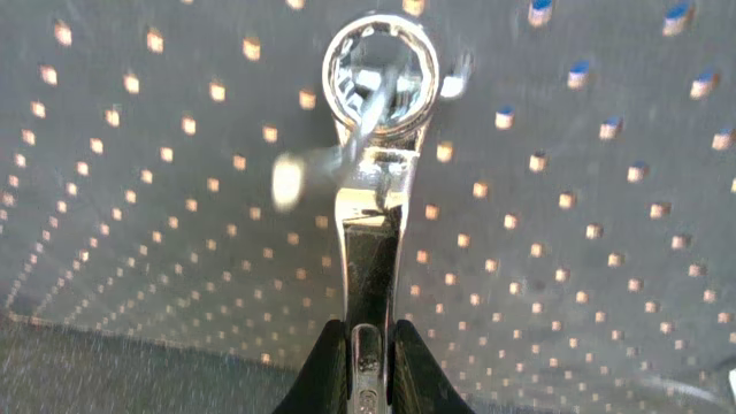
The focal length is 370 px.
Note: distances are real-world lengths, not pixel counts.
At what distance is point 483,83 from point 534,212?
49 millimetres

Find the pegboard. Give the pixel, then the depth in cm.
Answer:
(575, 230), 12.0 cm

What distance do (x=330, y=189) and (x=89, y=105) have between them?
0.080 metres

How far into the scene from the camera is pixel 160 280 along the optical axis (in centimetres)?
19.9

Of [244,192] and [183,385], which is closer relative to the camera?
[244,192]

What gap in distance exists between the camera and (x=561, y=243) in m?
0.126

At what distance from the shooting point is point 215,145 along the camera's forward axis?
11.9 cm

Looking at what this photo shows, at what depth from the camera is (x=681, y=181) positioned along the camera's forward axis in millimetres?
100

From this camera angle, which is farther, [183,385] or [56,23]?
[183,385]

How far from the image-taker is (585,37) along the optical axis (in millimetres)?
77

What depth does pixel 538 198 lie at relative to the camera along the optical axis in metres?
0.112

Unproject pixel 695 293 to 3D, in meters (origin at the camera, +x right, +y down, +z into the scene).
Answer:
(0.121, 0.031, 0.133)

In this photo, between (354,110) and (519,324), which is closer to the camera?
(354,110)

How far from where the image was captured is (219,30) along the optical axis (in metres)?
0.090

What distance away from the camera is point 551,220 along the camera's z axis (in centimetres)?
11.8

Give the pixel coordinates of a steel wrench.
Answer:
[370,219]

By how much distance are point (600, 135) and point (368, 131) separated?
0.061 metres

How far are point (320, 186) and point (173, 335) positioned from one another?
0.204m

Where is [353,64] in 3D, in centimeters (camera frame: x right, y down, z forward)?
(-0.1, -3.0, 7.8)
